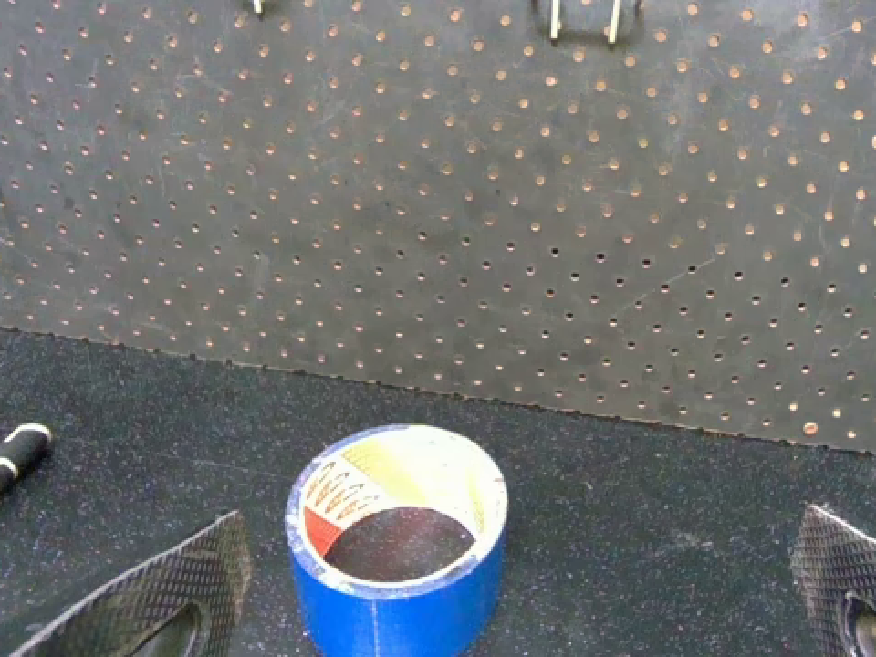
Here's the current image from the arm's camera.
For alignment with the pliers at (15,457), the direction of travel is left.
Relative to the end effector, the pegboard at (676,218) falls on the right.
Projected onto the approach axis, the distance from the fingertips to the pliers at (15,457) comes to 15.4 cm.
The approach depth from the fingertips to the pegboard at (676,218) is about 25.2 cm.
